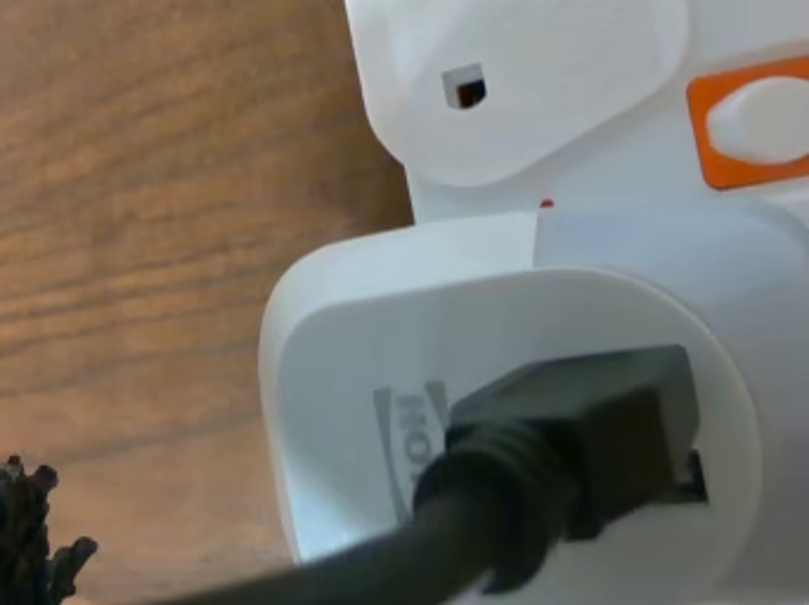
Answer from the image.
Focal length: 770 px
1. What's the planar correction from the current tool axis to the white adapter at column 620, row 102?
Right by 30 mm, up by 44 mm
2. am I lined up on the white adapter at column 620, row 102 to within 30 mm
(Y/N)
N
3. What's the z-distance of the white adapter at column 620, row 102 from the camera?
Around 103 mm
